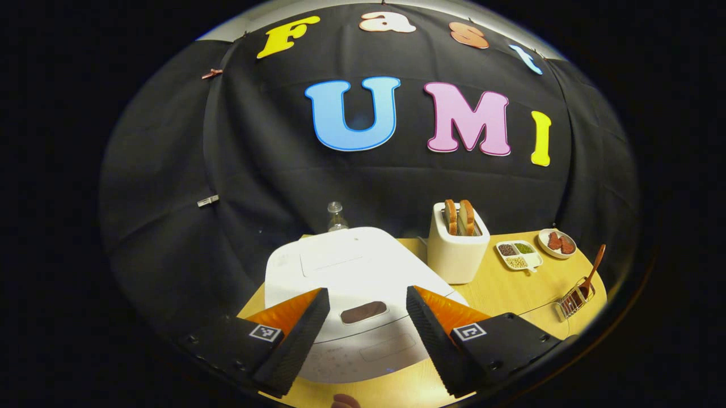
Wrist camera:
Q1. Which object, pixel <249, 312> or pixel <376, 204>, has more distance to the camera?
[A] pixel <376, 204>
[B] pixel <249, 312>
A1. A

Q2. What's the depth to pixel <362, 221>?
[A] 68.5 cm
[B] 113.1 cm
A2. A

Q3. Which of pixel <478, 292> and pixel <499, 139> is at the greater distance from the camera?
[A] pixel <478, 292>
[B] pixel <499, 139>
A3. B

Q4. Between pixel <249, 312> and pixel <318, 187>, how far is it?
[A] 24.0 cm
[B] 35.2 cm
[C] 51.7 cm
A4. C

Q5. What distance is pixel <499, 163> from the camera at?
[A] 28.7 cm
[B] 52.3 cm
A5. B

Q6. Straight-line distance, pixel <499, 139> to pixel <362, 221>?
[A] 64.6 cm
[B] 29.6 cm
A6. A

